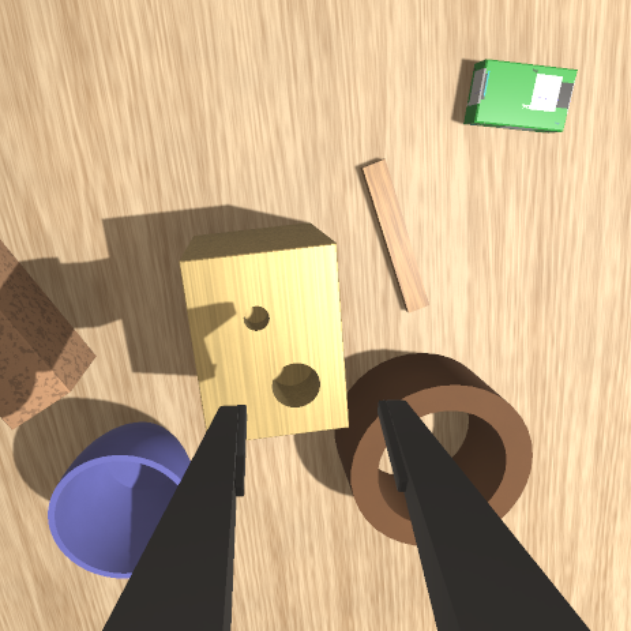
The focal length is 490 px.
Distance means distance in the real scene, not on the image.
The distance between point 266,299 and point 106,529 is 185mm.
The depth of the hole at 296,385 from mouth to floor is 24mm.
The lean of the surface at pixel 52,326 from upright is 0 degrees.
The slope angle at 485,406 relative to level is 0 degrees.
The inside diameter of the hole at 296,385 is 23mm.
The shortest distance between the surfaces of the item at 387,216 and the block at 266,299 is 37mm.
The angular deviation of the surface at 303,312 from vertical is 90 degrees.
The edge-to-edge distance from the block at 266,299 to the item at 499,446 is 26mm.
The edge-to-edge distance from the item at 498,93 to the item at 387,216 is 49mm.
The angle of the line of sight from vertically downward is 19 degrees.
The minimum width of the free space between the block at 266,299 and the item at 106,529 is 32mm.
